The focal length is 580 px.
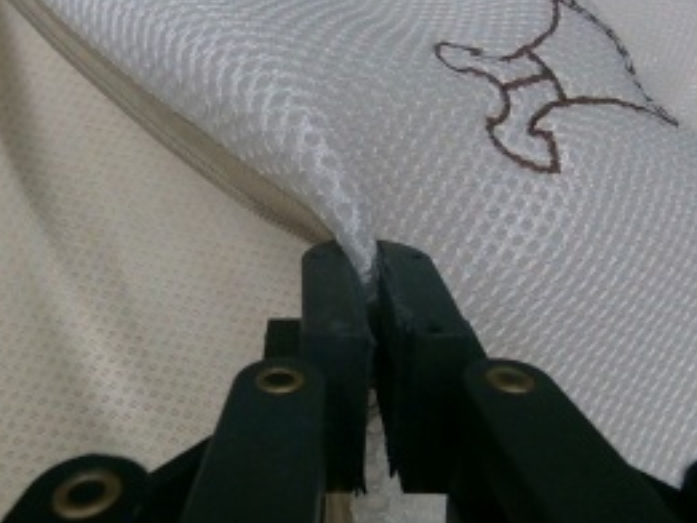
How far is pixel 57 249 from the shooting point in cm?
17.3

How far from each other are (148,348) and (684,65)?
0.937 feet

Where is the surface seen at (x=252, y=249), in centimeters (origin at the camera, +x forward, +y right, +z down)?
(18.1, -3.0, -0.4)

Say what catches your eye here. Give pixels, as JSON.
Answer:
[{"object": "mesh bag", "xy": [612, 265]}]

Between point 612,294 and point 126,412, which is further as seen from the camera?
point 612,294

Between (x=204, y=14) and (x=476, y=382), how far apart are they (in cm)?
11.5

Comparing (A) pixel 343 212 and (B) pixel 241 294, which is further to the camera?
(B) pixel 241 294

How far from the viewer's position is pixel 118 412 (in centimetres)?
16.3

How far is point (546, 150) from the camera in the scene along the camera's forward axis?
20.7cm

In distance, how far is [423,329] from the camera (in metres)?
0.08

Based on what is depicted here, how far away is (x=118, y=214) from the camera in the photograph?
0.18m

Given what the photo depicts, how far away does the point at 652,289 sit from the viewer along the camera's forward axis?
20.1 cm

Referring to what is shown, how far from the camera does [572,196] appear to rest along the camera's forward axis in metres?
0.20

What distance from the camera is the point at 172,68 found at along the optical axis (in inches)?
5.58

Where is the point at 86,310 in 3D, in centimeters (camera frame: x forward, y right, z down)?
(16.9, -7.8, 1.5)

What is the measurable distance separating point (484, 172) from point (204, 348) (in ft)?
0.34
